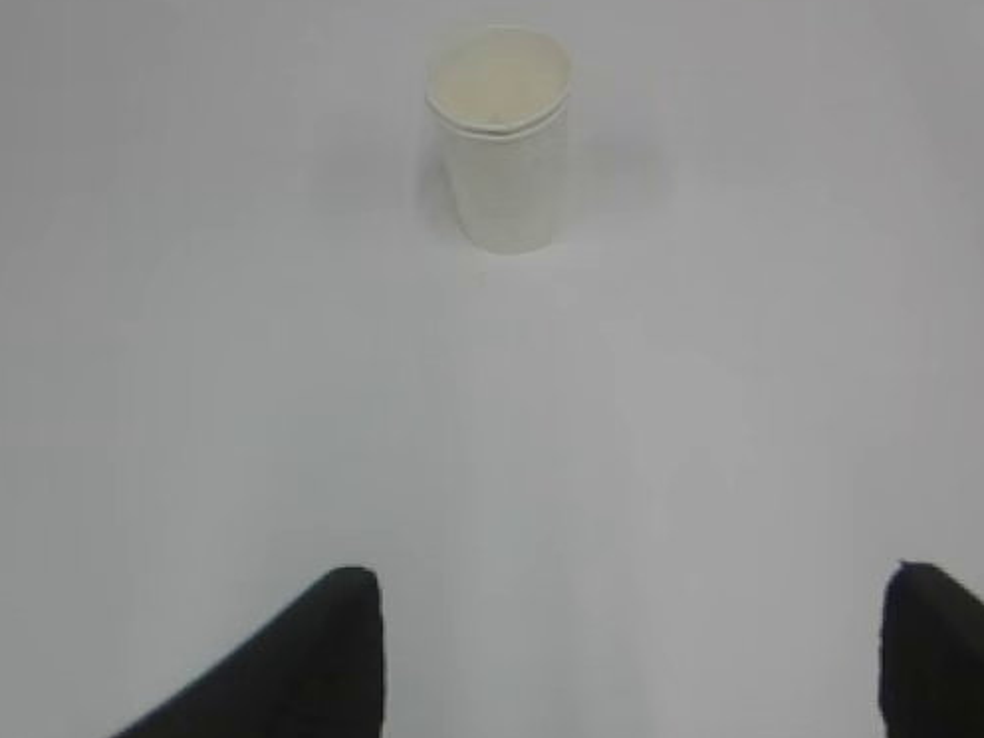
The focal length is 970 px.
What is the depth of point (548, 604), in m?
0.376
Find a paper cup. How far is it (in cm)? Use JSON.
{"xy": [500, 137], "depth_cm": 42.3}
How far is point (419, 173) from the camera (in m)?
0.527
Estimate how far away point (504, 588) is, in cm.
37.9
